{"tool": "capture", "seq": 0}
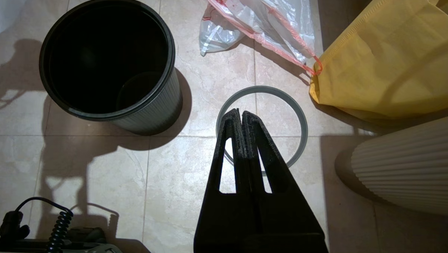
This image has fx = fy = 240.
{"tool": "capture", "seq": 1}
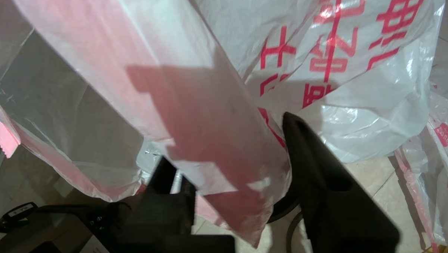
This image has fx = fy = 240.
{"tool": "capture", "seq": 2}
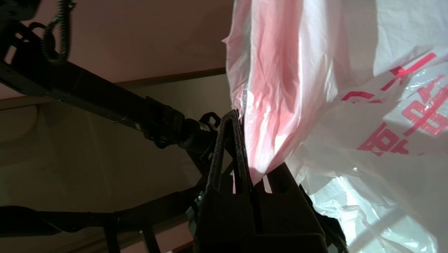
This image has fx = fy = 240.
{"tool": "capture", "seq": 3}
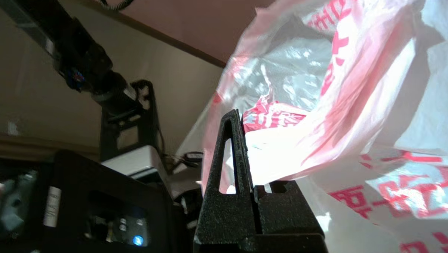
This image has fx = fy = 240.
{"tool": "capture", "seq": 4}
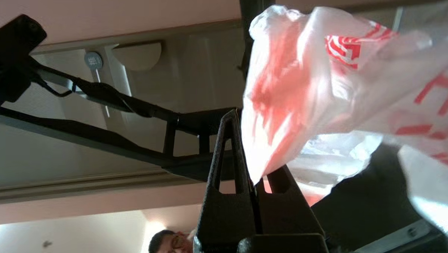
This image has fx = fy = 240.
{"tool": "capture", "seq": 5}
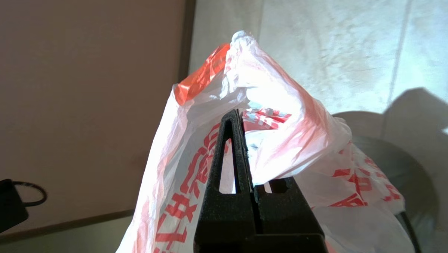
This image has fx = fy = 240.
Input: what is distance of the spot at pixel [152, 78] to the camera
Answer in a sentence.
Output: From where the picture was taken, the spot at pixel [152, 78] is about 76.3 cm away.
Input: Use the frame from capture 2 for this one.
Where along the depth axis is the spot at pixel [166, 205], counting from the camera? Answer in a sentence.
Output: The spot at pixel [166, 205] sits 31.8 cm from the camera.
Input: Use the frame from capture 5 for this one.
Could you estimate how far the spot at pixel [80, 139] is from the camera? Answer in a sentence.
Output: The spot at pixel [80, 139] appears at a camera distance of 65.5 cm.
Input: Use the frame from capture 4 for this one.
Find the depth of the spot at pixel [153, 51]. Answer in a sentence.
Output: Measured from the camera, the spot at pixel [153, 51] is 79.6 cm away.
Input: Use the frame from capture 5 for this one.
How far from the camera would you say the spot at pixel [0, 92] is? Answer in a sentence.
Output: The depth at the spot at pixel [0, 92] is 53.4 cm.
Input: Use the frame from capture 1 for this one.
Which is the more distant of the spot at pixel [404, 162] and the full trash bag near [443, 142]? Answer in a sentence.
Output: Between the spot at pixel [404, 162] and the full trash bag near [443, 142], the one lying at greater depth is the spot at pixel [404, 162].
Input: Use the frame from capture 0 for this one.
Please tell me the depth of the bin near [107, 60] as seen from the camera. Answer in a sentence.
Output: The distance from the camera to the bin near [107, 60] is 57.3 cm.
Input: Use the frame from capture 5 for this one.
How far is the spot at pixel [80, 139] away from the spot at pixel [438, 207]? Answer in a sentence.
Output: The spot at pixel [80, 139] and the spot at pixel [438, 207] are 77.6 cm apart.
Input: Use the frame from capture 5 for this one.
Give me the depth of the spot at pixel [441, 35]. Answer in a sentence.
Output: Along the camera's viewing axis, the spot at pixel [441, 35] is 34.6 cm out.
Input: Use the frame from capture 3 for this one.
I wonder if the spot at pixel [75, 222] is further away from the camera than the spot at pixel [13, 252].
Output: Yes
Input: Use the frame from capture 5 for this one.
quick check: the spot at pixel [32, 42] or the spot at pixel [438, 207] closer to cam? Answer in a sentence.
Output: Checking the spot at pixel [32, 42] against the spot at pixel [438, 207], the one with less depth is the spot at pixel [438, 207].
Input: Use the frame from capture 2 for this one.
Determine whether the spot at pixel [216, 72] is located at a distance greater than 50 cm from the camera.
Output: Yes
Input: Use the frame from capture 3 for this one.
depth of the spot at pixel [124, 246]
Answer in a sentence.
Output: From the lens, the spot at pixel [124, 246] is about 32.6 cm away.
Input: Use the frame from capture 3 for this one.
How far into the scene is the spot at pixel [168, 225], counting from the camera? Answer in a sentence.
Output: The depth of the spot at pixel [168, 225] is 45.1 cm.
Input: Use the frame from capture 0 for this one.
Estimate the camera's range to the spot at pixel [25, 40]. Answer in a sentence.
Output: From the lens, the spot at pixel [25, 40] is about 72.6 cm away.
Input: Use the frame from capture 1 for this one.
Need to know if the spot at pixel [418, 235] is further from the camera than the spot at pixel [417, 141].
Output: Yes
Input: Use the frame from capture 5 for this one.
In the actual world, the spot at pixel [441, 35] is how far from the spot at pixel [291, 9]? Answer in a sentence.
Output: The real-world distance between the spot at pixel [441, 35] and the spot at pixel [291, 9] is approximately 28.5 cm.
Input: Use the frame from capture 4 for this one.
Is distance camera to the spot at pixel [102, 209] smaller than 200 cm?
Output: Yes
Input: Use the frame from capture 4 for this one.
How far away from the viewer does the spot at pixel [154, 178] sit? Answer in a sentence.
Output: The spot at pixel [154, 178] appears at a camera distance of 114.5 cm.
